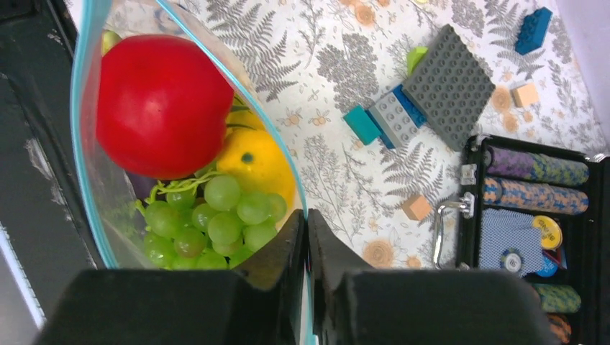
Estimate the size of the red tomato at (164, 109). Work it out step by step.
Real size ≈ 7.2 cm
Opposite edges: (158, 178), (171, 36)
Apparent size = √((171 − 158)² + (178 − 36)²) = 143 px
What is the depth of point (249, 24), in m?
0.391
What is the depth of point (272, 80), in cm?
39.5
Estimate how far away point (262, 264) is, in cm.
8.2
